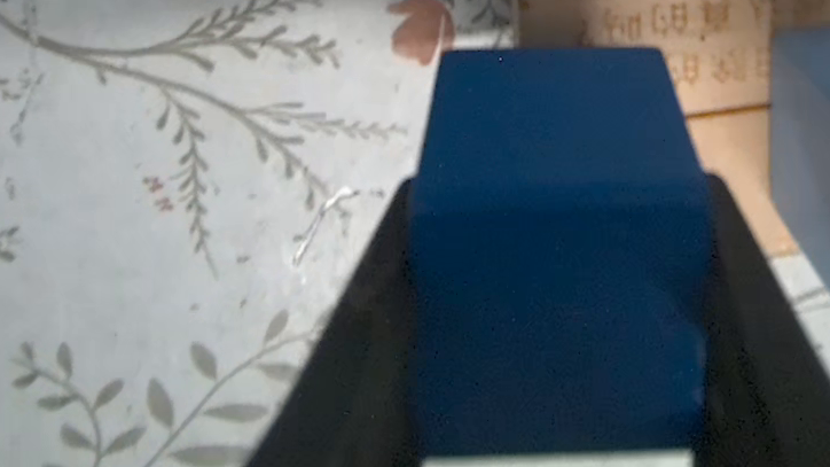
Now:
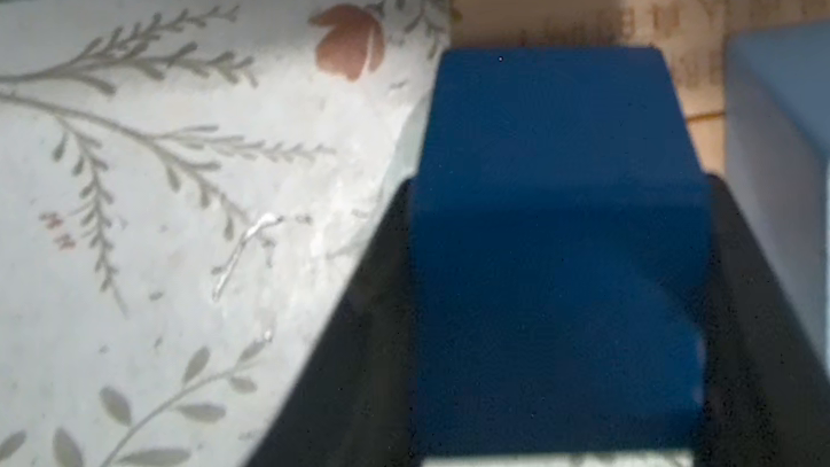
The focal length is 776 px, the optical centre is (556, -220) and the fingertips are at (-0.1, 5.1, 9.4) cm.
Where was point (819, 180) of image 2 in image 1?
out of view
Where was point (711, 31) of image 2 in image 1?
[758, 28]
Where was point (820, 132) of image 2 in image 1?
out of view
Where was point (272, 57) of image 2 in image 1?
[353, 41]
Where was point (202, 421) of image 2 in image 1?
[279, 380]
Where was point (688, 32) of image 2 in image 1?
[736, 28]
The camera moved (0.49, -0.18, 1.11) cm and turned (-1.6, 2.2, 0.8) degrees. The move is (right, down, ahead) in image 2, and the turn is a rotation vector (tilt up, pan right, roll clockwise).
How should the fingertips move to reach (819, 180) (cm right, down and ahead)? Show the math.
Same point in image 1: out of view, so can't triangulate
Depth by eye ≈ 8.9 cm
Right of the camera ≈ 3.0 cm
Down from the camera ≈ 4.3 cm
From the fingertips = (right, down, depth) − fingertips = (3.0, 4.3, 8.9) − (-0.1, 5.1, 9.4) = (3.1, -0.8, -0.5) cm
Would closing now pinch that exact spot? maybe
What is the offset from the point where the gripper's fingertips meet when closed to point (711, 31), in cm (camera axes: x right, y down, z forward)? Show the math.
Same point in image 1: (758, 28)
Lens distortion: small
Without the rotation = (758, 28) rotated by (1.6, -2.2, -0.8) degrees = (728, 0)
Parallax in y = 0 − 31 = -31 px
Pixels from centre = 0 − (-220) = 220 px
Depth = (focal length × move down − pixels from centre × move ahead) ÷ parallax = (776 × (-0.18) − 220 × 1.11) ÷ (-31) = (-139.68 − 244.2) ÷ (-31) = -383.88 ÷ (-31) = 12.4 cm
Right of the camera ≈ 2.5 cm
Down from the camera ≈ 3.7 cm
From the fingertips = (right, down, depth) − fingertips = (2.5, 3.7, 12.4) − (-0.1, 5.1, 9.4) = (2.6, -1.4, 3.0) cm
Would closing now pinch that exact spot? no
